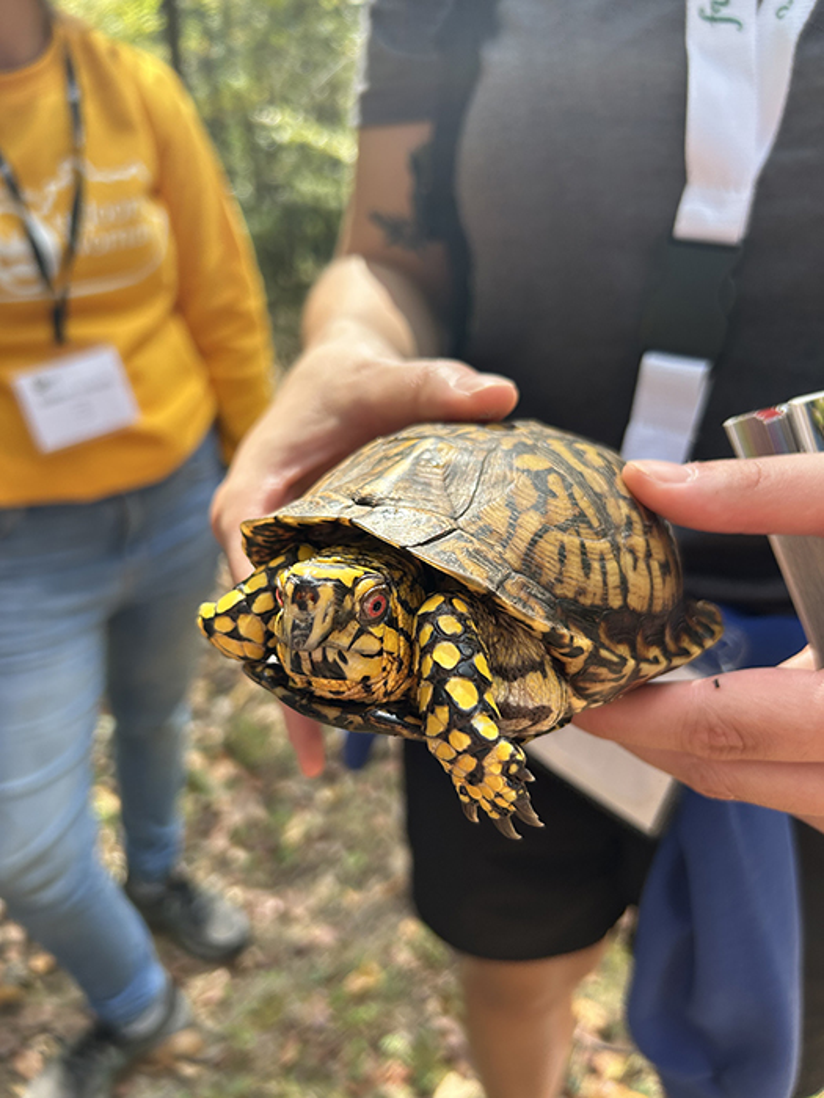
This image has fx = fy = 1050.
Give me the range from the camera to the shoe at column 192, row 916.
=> About 111.5 cm.
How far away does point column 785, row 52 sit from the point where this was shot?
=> About 57.1 cm.
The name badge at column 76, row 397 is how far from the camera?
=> About 82.7 cm.
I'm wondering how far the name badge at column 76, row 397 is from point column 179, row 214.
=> About 21.9 cm.
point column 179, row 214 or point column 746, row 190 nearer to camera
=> Point column 746, row 190.
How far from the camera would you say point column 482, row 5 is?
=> About 64.5 cm.
